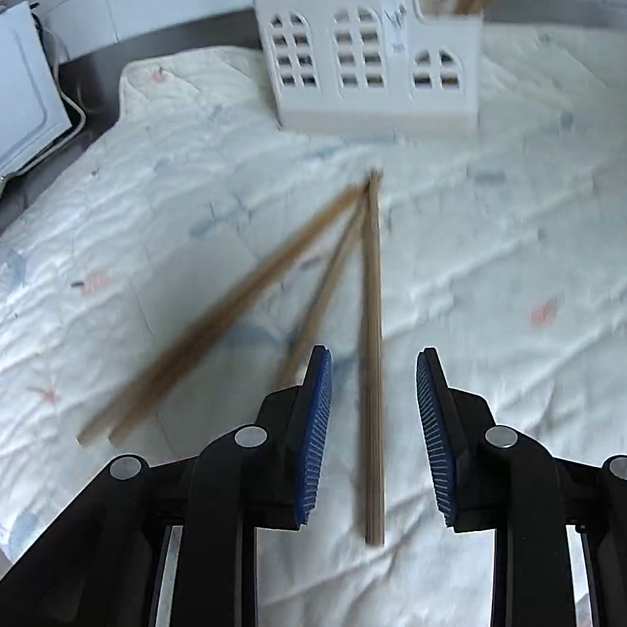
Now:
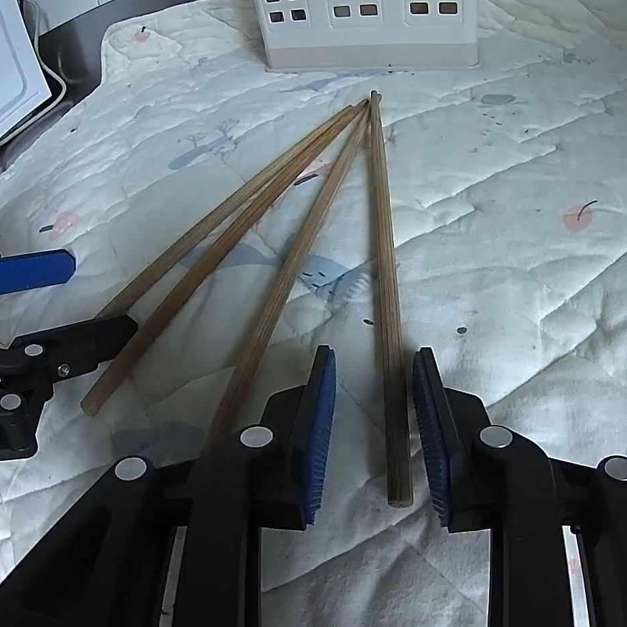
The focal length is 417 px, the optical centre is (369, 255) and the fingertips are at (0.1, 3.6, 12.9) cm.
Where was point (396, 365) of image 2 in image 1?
[376, 441]
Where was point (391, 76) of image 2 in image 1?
[394, 145]
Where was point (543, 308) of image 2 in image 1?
[499, 399]
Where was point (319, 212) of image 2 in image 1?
[322, 300]
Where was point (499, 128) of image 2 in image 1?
[488, 214]
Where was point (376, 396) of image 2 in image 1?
[359, 467]
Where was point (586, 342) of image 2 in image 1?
[532, 428]
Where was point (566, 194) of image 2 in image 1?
[538, 287]
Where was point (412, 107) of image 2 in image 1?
[411, 186]
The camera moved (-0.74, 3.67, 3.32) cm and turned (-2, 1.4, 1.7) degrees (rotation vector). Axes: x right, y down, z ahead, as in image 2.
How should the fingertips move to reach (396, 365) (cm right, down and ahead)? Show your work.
Same point in image 1: (376, 441)
Lens distortion: too large to triangulate
Estimated depth ≈ 12.9 cm
Right of the camera = (x - centre x) · depth / focal length = (396 - 369) · 12.9 / 417 = 0.8 cm
Down from the camera = (y - centre y) · depth / focal length = (365 - 255) · 12.9 / 417 = 3.4 cm
Offset = (right, down, depth) - fingertips = (0.8, 3.4, 12.9) - (0.1, 3.6, 12.9) = (0.7, -0.2, 0.0) cm
If I closed now, would that point be between the fingertips? yes
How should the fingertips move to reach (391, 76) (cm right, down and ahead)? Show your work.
Same point in image 1: (394, 145)
Lens distortion: too large to triangulate
Estimated depth ≈ 30.5 cm
Right of the camera ≈ 1.7 cm
Down from the camera ≈ -14.1 cm
Offset = (right, down, depth) - fingertips = (1.7, -14.1, 30.5) - (0.1, 3.6, 12.9) = (1.6, -17.7, 17.6) cm
If I closed now, would that point be between the fingertips? no
